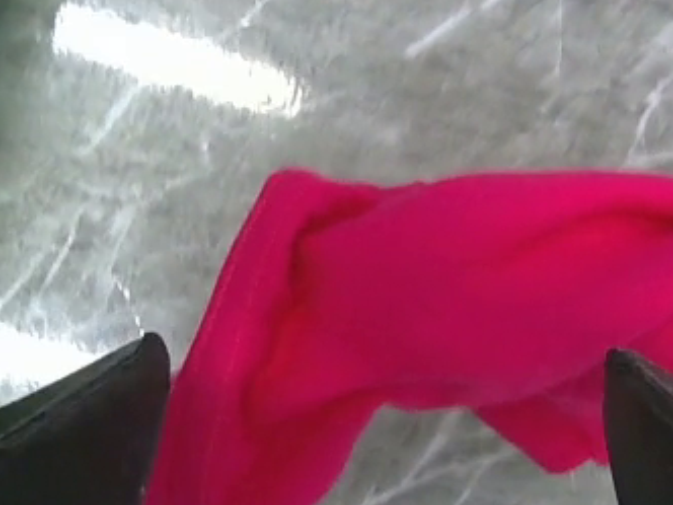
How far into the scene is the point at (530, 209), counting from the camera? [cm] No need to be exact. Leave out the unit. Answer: 24
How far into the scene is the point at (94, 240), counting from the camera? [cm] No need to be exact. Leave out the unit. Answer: 25
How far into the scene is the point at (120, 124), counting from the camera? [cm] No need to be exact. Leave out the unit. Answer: 25
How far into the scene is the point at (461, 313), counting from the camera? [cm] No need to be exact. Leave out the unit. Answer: 23
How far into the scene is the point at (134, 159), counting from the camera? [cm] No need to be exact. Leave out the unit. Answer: 25
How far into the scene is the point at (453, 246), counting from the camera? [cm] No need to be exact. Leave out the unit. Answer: 24
